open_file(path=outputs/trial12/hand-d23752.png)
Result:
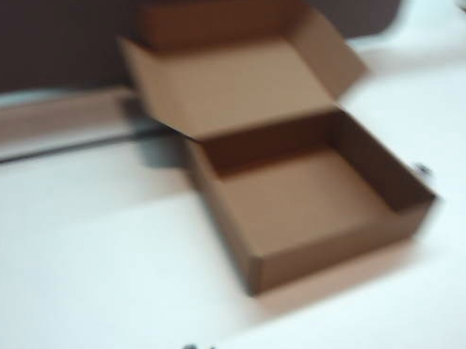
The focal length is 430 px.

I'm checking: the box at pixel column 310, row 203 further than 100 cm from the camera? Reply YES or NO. NO
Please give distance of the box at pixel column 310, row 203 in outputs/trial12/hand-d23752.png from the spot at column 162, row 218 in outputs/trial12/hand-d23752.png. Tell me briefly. Just about 17.2 cm.
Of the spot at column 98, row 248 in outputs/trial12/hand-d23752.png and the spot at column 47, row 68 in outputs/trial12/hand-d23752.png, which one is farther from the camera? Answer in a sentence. It's the spot at column 47, row 68 in outputs/trial12/hand-d23752.png.
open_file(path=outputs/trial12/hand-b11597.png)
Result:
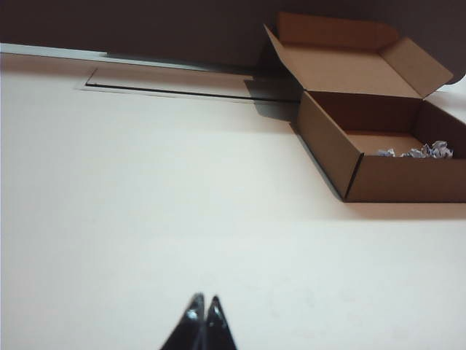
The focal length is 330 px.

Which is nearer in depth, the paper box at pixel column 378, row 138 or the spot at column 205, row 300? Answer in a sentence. That would be the spot at column 205, row 300.
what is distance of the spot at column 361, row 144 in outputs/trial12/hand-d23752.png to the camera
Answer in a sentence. The camera is 52.6 cm from the spot at column 361, row 144 in outputs/trial12/hand-d23752.png.
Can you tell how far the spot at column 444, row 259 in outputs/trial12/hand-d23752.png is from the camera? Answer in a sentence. Its depth is about 44.6 cm.
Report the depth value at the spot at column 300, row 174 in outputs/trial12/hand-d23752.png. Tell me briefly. Approximately 53.7 cm.
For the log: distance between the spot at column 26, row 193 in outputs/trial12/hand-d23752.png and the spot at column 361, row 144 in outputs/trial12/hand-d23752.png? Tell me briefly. approx 40.4 cm
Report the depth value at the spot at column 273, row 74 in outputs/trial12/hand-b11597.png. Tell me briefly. Roughly 71.3 cm from the viewpoint.
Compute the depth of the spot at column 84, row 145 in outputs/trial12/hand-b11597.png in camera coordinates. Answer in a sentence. The spot at column 84, row 145 in outputs/trial12/hand-b11597.png sits about 40.1 cm away.
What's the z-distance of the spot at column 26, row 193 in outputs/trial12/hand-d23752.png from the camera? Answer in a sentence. It's 50.4 cm away.
